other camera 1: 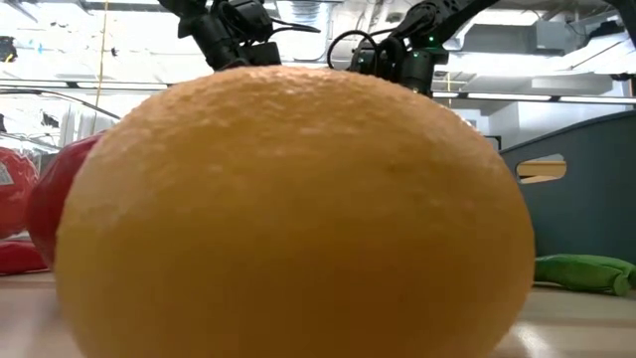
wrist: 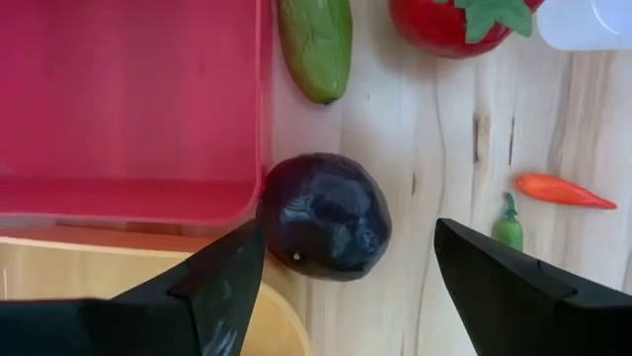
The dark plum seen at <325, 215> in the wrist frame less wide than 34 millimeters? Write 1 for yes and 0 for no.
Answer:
0
